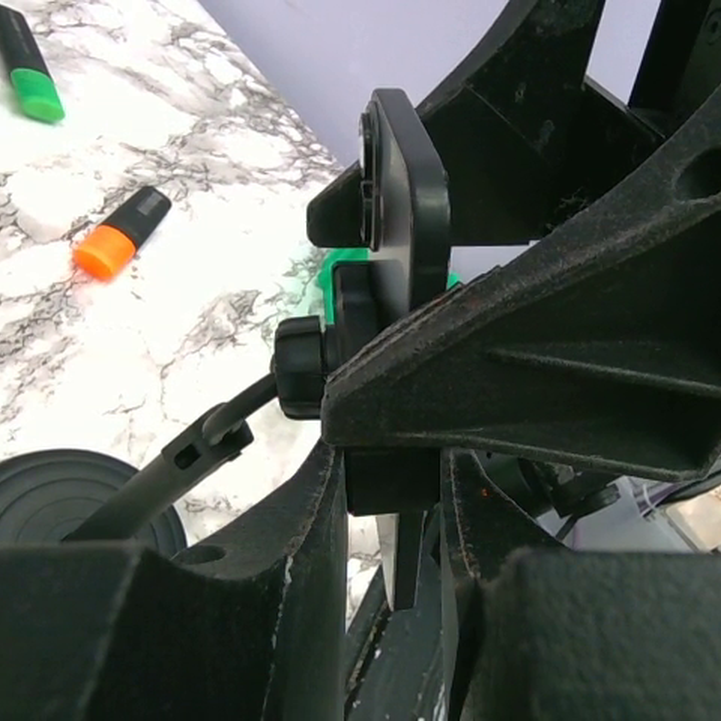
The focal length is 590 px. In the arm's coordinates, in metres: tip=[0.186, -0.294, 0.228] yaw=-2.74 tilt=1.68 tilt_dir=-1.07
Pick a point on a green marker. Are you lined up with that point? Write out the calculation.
Green marker: pixel (32, 81)
Going straight down, the gripper lands at: (75, 682)
Offset right in the image ~ -0.191 m
Offset up in the image ~ 0.335 m
Image right, in the arm's axes = (cos(yaw), sin(yaw)) = (cos(-2.74), sin(-2.74)) = (-0.920, -0.391)
Image up, in the arm's axes = (-sin(yaw), cos(yaw)) = (0.391, -0.920)
Move = offset right * image right + offset up * image up = -0.191 * (-0.920, -0.391) + 0.335 * (0.391, -0.920) = (0.307, -0.234) m
Goal = tip + move = (0.186, -0.294) + (0.307, -0.234) = (0.493, -0.528) m
Length of the move = sqrt(0.307**2 + (-0.234)**2) = 0.386 m
Lined up (within 0.02 m)? 0.386 >= 0.02, so no
